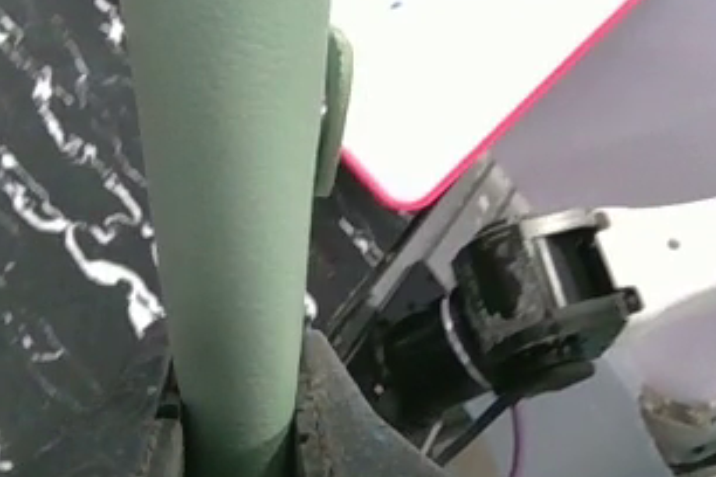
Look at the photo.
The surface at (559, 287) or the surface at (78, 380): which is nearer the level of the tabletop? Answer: the surface at (78, 380)
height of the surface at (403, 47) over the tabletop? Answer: 86 millimetres
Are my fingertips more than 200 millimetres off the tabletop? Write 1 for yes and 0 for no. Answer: 1
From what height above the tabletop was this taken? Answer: 349 millimetres
